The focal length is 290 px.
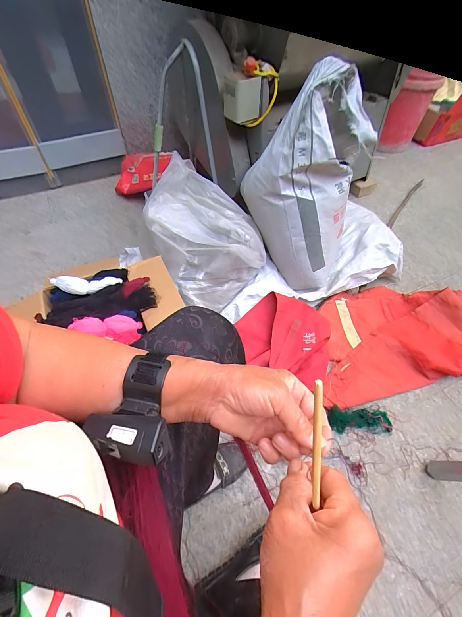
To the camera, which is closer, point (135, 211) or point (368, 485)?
point (368, 485)

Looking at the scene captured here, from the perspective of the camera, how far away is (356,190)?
53.81 inches

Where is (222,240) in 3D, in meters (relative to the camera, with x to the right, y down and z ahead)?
(-0.025, -0.196, 0.841)

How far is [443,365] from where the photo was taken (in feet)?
2.60

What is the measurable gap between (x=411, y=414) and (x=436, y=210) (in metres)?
1.03

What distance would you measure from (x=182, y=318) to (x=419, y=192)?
5.035 feet

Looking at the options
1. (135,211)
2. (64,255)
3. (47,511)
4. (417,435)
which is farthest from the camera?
(135,211)

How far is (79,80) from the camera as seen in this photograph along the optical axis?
1.16 meters

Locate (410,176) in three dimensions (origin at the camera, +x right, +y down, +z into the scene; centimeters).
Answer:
(92.8, -68.1, 150.6)

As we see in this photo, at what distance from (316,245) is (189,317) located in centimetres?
59.5

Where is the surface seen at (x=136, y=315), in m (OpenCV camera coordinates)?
(-0.224, 0.016, 0.691)

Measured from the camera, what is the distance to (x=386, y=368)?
0.84 m

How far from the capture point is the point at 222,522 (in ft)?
2.06

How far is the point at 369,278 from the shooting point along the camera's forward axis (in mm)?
956

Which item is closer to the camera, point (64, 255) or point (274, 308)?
point (274, 308)

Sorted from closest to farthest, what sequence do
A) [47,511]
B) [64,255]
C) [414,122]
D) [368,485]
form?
1. [47,511]
2. [368,485]
3. [64,255]
4. [414,122]

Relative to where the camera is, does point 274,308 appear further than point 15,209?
No

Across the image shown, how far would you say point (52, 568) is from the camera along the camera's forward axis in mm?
136

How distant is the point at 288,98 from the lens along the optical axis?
0.98 m

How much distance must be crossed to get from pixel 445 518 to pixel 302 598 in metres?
0.71

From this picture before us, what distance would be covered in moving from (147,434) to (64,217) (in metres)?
1.28

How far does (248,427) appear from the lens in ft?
0.93

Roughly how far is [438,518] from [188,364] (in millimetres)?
735
